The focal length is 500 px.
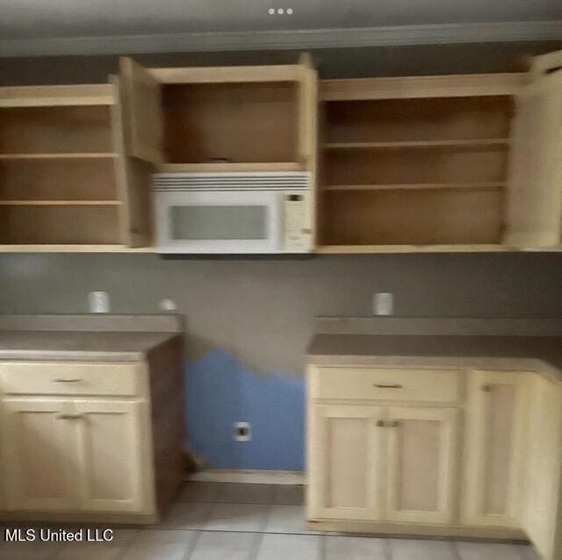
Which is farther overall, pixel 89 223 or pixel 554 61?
pixel 89 223

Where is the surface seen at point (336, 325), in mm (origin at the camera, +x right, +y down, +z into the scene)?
(293, 238, 2605)

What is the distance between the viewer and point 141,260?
2.66 metres

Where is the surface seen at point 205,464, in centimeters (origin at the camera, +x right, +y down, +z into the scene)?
(-43, 104, 279)

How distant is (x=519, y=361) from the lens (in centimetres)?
208

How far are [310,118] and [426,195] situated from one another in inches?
28.8

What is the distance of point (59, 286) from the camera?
2.72m

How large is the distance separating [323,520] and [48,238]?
1.99 metres

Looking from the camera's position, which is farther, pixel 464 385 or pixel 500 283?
pixel 500 283

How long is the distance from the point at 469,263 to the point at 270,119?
4.07ft

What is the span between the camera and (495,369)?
6.89ft

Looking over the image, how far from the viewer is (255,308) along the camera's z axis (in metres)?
2.65

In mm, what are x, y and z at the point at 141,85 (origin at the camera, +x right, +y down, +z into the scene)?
(-614, -858, 2188)

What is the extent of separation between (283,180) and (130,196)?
2.24ft

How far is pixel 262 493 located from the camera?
265 centimetres

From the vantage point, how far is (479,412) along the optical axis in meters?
2.13

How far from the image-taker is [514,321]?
98.6 inches

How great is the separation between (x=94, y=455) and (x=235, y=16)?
6.88 feet

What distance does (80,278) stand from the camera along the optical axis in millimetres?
2705

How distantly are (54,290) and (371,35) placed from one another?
83.3 inches

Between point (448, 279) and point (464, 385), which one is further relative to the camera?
point (448, 279)
